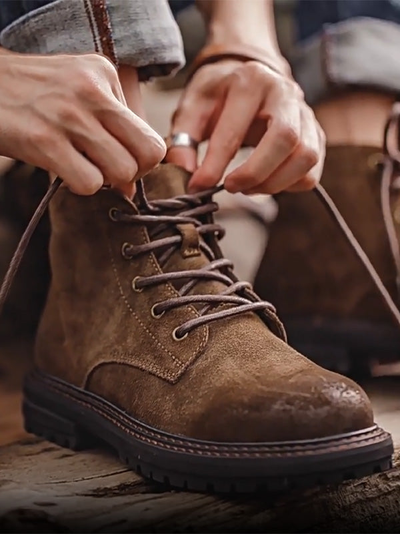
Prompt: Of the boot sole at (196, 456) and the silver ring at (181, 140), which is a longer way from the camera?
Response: silver ring

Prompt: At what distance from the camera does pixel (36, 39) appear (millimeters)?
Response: 703

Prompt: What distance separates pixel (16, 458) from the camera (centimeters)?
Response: 73.9

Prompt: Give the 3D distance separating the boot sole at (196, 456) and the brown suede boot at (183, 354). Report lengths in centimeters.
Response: 7.5

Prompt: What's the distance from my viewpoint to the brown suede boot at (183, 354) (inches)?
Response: 27.2

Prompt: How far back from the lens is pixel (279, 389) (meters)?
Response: 0.648

